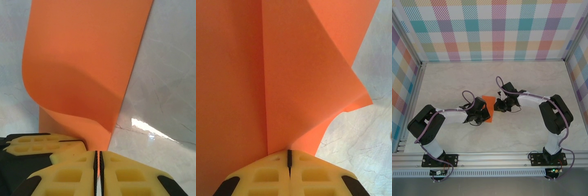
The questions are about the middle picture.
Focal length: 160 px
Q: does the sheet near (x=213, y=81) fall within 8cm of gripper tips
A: yes
